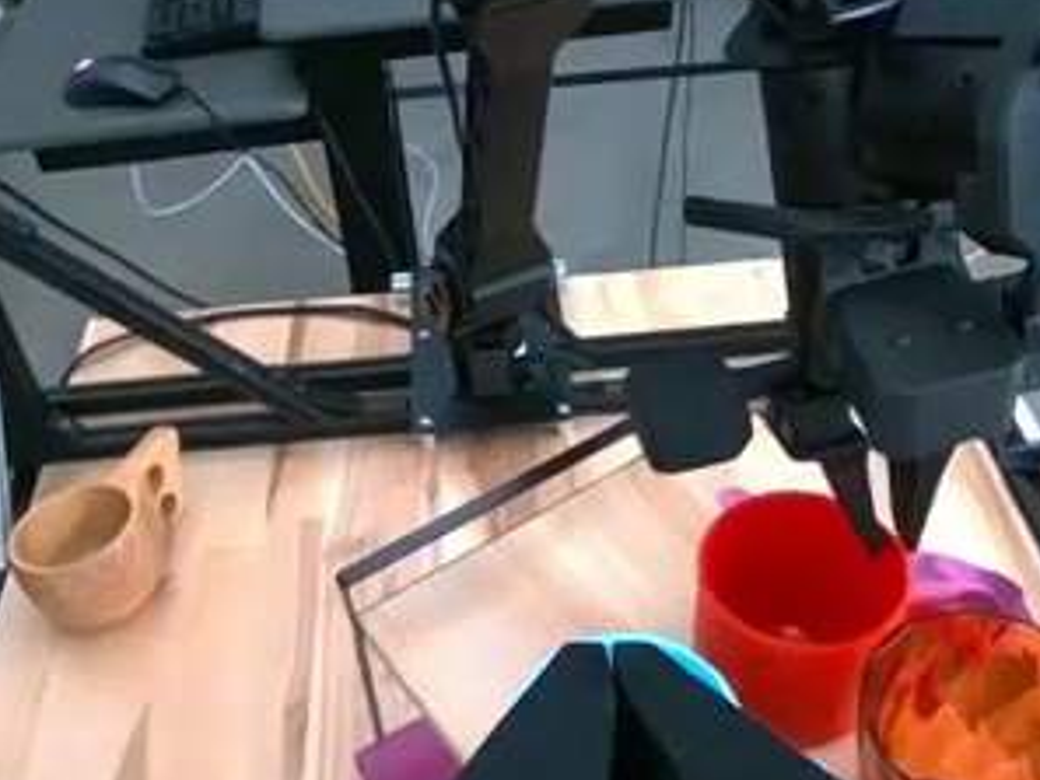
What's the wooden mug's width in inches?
3.6 inches.

